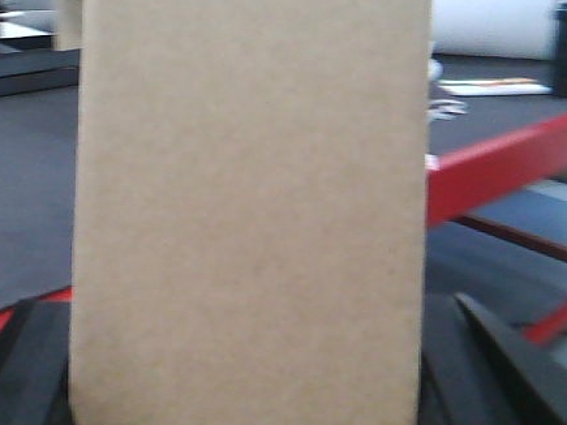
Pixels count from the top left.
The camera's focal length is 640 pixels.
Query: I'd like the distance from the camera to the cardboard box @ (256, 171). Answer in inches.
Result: 3.7 in
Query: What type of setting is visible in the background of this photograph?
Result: The background is a blurred area with dark grey surfaces and red bars or edges.
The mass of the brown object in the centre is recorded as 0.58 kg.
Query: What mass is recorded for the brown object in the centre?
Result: 0.58 kg
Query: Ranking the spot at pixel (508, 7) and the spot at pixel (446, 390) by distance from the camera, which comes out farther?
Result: The spot at pixel (508, 7)
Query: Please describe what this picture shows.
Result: A plain brown, cardboard-like object fills the centre of the view, with dark grey surfaces and red bars blurred behind it and dark gripper parts at the lower edges.
